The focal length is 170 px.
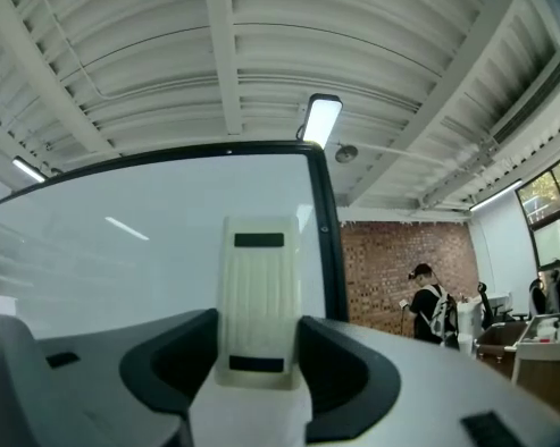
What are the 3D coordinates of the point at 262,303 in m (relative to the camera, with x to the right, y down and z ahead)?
(-0.009, 0.048, 0.096)

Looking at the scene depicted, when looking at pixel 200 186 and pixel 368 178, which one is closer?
pixel 200 186

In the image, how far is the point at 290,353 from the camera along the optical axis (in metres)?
0.09

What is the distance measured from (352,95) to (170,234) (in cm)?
176.7

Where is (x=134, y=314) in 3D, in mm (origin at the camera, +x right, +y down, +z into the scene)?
(-132, 87, 114)

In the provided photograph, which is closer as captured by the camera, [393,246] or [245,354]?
[245,354]

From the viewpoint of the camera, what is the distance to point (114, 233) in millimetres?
138

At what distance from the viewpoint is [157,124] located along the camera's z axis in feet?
4.26

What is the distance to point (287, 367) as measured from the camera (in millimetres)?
87

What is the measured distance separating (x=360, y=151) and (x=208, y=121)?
1.76 meters

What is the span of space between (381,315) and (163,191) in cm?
304.0

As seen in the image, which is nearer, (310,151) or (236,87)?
(310,151)

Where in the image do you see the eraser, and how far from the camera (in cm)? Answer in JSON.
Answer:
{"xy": [259, 300], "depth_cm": 9.7}

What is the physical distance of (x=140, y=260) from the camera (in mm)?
132

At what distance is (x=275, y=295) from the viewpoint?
0.10 m

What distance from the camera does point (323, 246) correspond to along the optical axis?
152 mm

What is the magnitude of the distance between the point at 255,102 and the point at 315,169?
149.9cm

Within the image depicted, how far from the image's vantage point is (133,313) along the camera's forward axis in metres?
0.12
